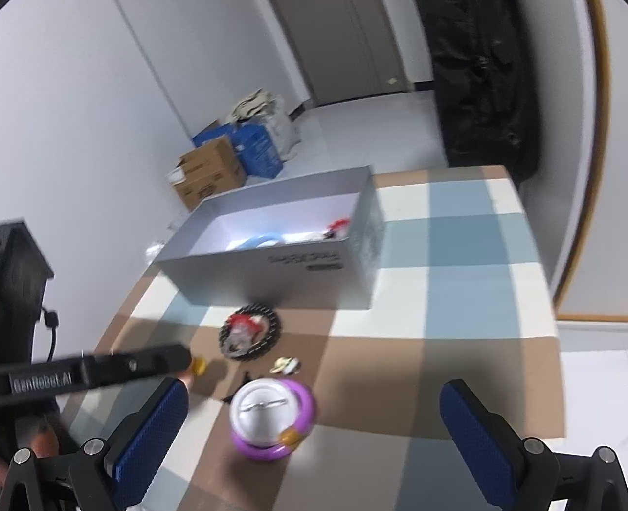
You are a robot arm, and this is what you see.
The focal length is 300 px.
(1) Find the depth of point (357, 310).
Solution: 20.9 cm
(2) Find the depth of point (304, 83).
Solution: 232.0 cm
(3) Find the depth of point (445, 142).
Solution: 47.5 cm
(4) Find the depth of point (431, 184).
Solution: 29.7 cm
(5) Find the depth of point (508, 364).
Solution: 13.8 cm
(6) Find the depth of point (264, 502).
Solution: 12.4 cm
